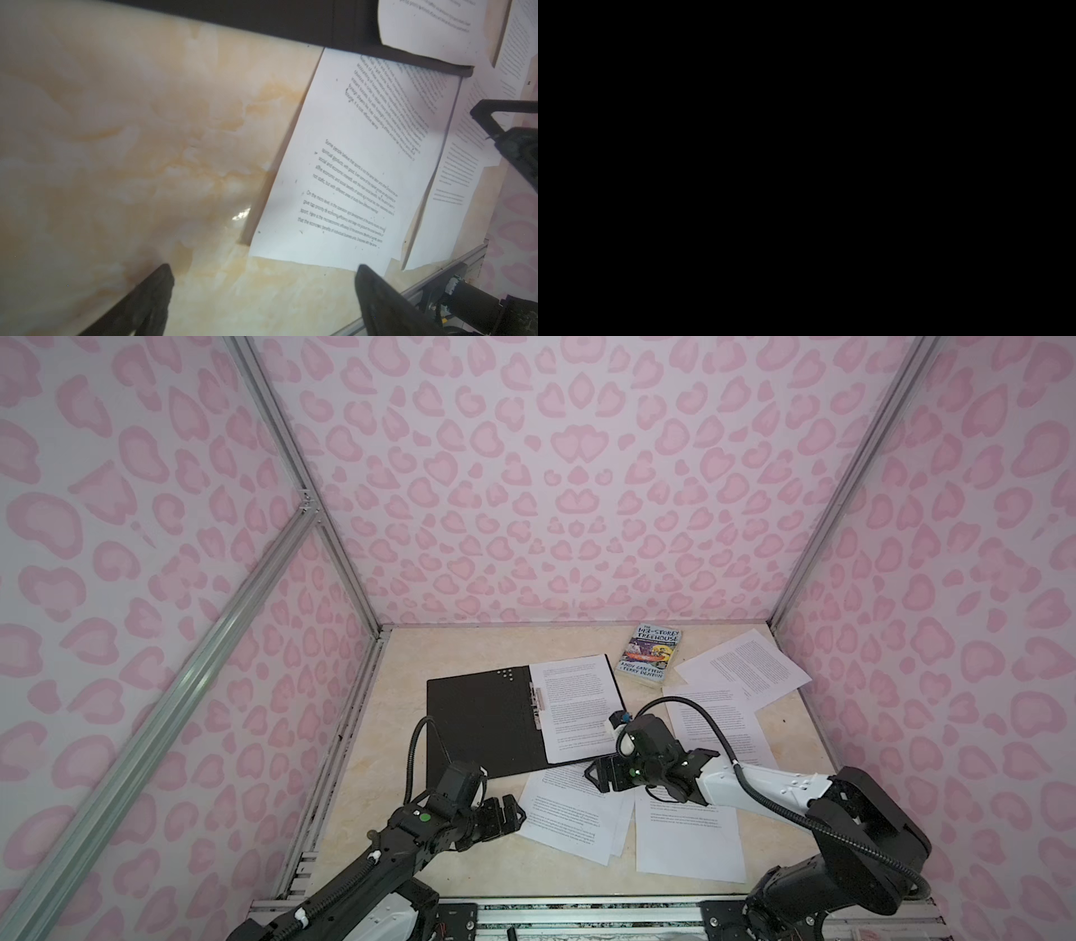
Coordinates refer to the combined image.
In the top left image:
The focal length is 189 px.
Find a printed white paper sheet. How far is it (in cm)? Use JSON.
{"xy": [349, 174], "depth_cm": 16.3}
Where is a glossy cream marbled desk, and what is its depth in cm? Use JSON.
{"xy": [146, 146], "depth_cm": 8.6}
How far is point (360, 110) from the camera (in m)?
0.153
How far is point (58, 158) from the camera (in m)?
0.073
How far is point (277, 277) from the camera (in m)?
0.145
